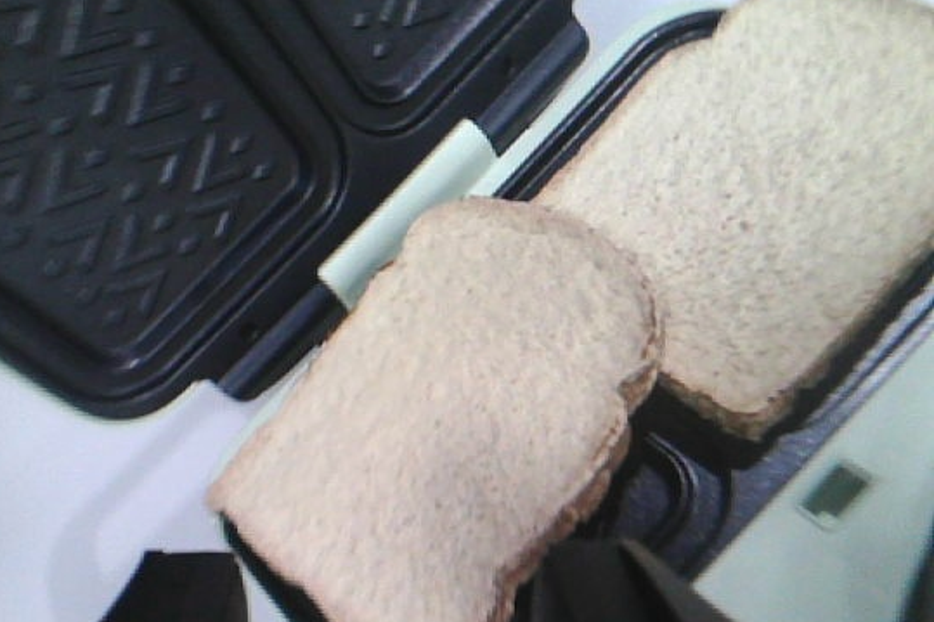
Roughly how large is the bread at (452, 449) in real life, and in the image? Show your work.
True span ≈ 13.2 cm
Edges: (326, 614), (611, 245)
Apparent span = √((611 − 326)² + (614 − 245)²) = 466 px
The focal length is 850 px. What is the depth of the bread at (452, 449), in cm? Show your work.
Depth = focal length × true span ÷ apparent span = 850 × 13.2 ÷ 466 = 24.1 cm
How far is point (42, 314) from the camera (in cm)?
25.5
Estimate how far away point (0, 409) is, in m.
0.447
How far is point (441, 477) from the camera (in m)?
0.243
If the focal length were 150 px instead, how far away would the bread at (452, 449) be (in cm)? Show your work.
Depth = focal length × true span ÷ apparent span = 150 × 13.2 ÷ 466 = 4.2 cm
